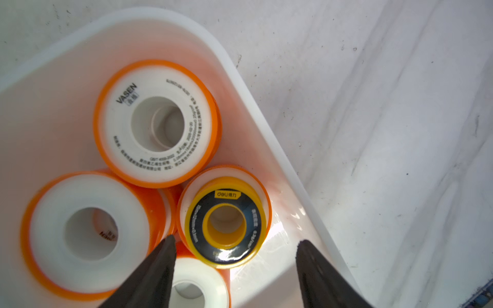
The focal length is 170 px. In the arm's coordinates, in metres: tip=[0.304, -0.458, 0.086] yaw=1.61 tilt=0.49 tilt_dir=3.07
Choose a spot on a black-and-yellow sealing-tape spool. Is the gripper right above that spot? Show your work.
Black-and-yellow sealing-tape spool: pixel (219, 199)
Going straight down, the gripper lands at: (241, 231)
Offset right in the image ≈ -0.014 m
Offset up in the image ≈ 0.022 m
Image right, in the arm's axes = (cos(yaw), sin(yaw)) = (cos(1.61), sin(1.61)) = (-0.039, 0.999)
Image up, in the arm's axes = (-sin(yaw), cos(yaw)) = (-0.999, -0.039)
Move = offset right × image right + offset up × image up = -0.014 × (-0.039, 0.999) + 0.022 × (-0.999, -0.039) = (-0.021, -0.015) m
Goal = tip + move = (0.304, -0.458) + (-0.021, -0.015) = (0.283, -0.473) m
Length of the move = √((-0.021)² + (-0.015)²) = 0.026 m
Lined up (within 0.02 m)? 0.026 ≥ 0.02, so no
